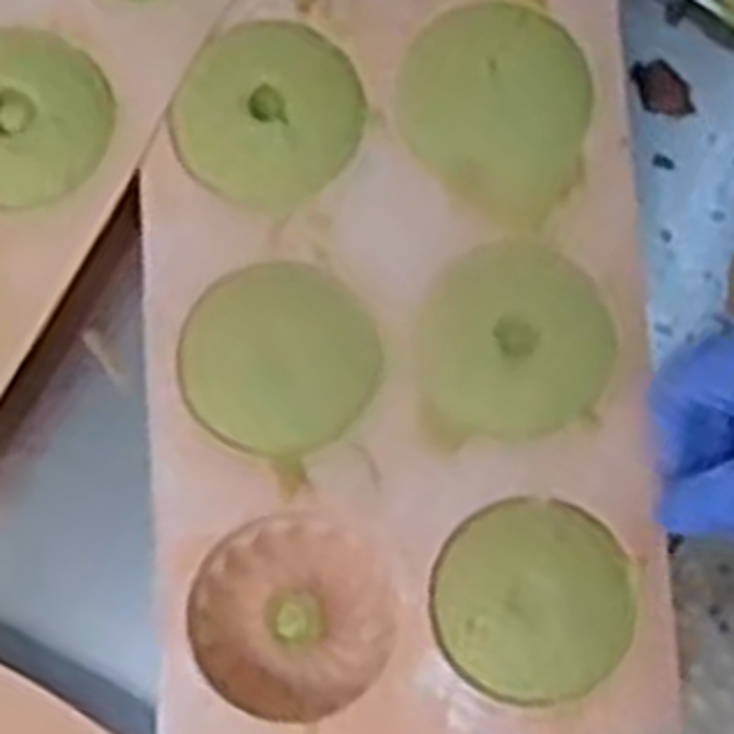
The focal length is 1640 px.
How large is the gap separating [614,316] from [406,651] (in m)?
0.138

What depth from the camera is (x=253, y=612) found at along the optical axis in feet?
1.905

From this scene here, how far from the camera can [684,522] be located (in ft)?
1.676

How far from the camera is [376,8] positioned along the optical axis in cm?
60.6

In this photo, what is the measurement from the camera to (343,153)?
23.21 inches

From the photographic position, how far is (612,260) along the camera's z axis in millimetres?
579

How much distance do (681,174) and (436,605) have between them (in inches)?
7.66

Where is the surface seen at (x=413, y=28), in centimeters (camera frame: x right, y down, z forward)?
(1.7, -12.0, 59.8)

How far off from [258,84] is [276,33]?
0.88 inches

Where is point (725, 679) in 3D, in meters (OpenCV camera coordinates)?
(0.286, 0.249, 1.283)

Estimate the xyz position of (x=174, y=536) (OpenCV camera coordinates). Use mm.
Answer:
(-66, 58, 565)

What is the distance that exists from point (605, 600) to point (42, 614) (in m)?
0.202

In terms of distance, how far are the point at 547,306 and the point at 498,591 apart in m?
0.101

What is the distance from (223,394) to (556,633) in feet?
0.467

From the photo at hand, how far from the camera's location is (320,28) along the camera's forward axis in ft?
1.994

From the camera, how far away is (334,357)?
576 millimetres

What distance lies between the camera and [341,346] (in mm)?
577

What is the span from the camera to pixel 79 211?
1.972 ft
